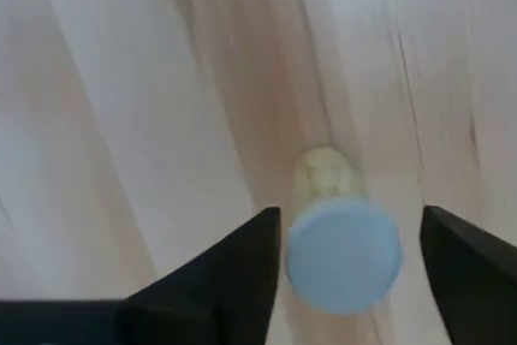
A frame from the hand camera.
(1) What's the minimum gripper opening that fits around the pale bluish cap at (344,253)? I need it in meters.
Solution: 0.026 m
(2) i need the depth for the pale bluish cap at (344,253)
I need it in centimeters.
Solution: 8.6 cm
